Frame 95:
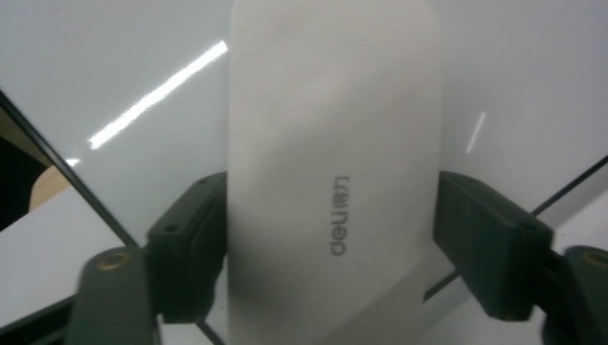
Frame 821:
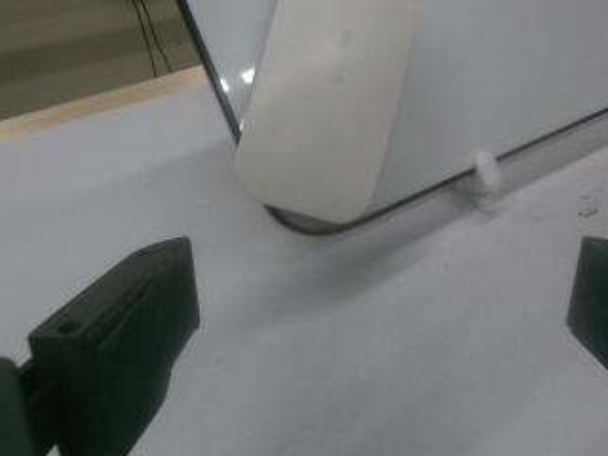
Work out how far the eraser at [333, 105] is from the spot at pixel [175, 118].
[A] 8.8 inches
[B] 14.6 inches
[A] 8.8 inches
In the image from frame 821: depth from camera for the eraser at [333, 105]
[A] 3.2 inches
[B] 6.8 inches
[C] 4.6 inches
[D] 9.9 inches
[B] 6.8 inches
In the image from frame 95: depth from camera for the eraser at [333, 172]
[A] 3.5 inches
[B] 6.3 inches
[A] 3.5 inches
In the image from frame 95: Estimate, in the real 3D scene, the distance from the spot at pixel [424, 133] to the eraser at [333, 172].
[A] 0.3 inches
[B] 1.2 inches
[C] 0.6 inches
[B] 1.2 inches
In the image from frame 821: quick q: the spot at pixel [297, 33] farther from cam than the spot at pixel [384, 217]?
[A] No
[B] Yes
[A] No
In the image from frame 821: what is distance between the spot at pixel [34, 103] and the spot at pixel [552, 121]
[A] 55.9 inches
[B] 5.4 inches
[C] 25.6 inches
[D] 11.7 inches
[A] 55.9 inches
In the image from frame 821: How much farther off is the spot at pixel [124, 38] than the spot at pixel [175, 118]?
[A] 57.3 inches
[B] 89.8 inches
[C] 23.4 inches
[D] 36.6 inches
[D] 36.6 inches
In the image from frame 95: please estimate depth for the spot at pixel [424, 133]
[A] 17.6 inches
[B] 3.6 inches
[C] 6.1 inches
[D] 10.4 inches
[B] 3.6 inches
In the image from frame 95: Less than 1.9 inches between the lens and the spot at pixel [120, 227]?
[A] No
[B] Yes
[A] No
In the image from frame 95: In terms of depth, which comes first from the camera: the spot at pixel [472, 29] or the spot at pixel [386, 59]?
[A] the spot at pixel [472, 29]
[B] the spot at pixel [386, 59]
[B] the spot at pixel [386, 59]
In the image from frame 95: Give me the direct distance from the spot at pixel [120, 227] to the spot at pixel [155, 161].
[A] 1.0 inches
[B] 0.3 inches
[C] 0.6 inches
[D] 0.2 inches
[A] 1.0 inches
